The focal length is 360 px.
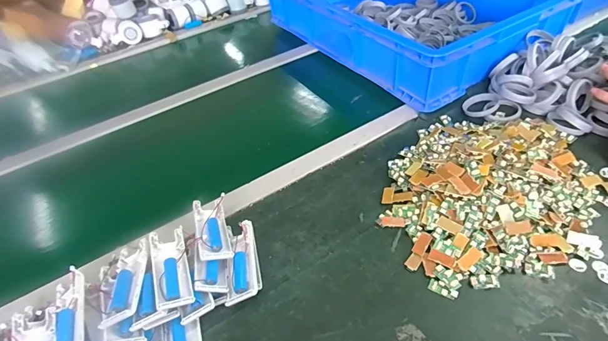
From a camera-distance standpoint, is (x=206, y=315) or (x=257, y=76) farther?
(x=257, y=76)

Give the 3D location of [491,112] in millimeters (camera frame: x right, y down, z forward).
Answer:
(322, -100, 612)

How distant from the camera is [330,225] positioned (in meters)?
0.498

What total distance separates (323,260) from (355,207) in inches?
3.83

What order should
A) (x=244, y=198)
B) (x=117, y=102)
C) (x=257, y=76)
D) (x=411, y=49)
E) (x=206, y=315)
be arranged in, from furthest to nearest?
1. (x=117, y=102)
2. (x=257, y=76)
3. (x=411, y=49)
4. (x=244, y=198)
5. (x=206, y=315)

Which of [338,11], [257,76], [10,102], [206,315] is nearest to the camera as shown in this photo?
[206,315]

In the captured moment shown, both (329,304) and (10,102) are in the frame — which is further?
(10,102)

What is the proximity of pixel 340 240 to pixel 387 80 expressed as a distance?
0.353m

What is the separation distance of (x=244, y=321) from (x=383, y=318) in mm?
159

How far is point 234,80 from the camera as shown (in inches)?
31.59

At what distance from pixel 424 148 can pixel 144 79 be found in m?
0.847

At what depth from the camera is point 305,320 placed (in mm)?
409

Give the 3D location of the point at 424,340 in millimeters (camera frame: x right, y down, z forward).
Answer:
(129, 182, 382)

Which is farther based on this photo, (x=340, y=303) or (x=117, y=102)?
(x=117, y=102)

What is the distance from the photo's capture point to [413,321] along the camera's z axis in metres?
0.397

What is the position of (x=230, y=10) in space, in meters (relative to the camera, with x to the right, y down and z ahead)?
(-0.216, -0.472, 1.051)

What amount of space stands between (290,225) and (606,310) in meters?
0.368

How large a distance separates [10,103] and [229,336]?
2.974 ft

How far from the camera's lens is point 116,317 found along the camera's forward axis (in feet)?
1.215

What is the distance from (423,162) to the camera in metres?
0.539

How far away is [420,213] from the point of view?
1.589 feet

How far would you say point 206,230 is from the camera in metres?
0.449

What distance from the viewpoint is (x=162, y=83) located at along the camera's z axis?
1088 mm
